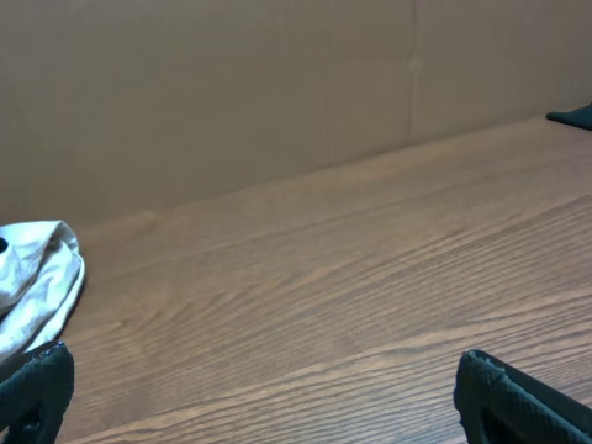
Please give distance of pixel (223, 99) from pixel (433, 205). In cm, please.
Just about 31.1 centimetres.
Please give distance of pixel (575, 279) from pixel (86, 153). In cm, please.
Just about 57.3 centimetres.
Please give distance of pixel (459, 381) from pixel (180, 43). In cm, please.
Just about 51.7 centimetres.
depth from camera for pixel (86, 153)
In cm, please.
Its depth is about 53.0 centimetres.
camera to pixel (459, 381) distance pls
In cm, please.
I'd say 9.9 centimetres.
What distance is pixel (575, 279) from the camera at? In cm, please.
About 36.1 centimetres from the camera.
